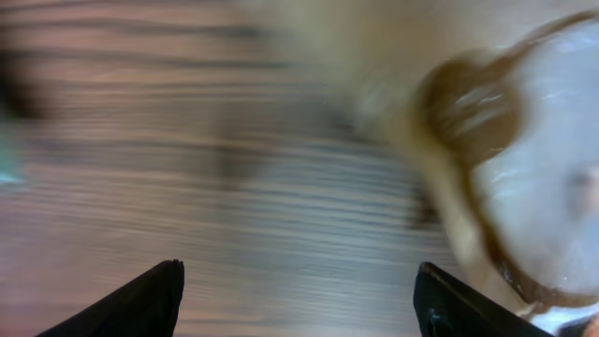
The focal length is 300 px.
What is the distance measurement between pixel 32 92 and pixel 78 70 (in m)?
0.02

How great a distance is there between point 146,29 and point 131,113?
3.1 cm

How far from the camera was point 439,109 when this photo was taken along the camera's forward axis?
0.09 metres

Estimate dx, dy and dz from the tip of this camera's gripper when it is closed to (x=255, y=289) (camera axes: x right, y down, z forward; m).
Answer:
(-0.019, 0.022, 0.046)

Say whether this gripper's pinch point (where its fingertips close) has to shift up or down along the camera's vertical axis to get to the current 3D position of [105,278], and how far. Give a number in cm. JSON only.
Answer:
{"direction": "down", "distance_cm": 2.3}

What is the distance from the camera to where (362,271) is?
0.410 feet

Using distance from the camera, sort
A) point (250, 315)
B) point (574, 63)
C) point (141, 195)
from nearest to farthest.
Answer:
point (574, 63) → point (141, 195) → point (250, 315)

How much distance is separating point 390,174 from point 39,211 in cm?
15.9

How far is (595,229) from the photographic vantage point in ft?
0.32

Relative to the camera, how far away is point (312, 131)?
0.10 metres

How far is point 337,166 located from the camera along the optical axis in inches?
4.15

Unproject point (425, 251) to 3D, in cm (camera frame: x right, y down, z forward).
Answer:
(4.9, 3.2, 11.5)

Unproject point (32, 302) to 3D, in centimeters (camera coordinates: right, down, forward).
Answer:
(-15.6, 8.0, 17.8)

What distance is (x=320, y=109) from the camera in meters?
0.10

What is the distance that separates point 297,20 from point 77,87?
84 mm

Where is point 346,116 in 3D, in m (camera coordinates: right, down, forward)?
(0.016, -0.016, 0.097)

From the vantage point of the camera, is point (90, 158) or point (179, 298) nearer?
point (179, 298)

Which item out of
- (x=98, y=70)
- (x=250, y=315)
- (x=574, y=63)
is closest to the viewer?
(x=574, y=63)

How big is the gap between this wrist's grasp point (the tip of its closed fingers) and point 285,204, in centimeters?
3.0

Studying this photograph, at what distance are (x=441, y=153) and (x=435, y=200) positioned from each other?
1.8 cm

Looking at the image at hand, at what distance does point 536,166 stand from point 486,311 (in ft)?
0.18

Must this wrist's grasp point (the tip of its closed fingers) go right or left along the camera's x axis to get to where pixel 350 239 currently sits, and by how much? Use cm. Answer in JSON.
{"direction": "right", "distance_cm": 2.1}

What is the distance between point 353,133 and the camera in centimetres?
9.9

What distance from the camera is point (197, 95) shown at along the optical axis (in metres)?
0.10

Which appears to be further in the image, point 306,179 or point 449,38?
point 306,179

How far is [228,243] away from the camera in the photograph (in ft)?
0.43
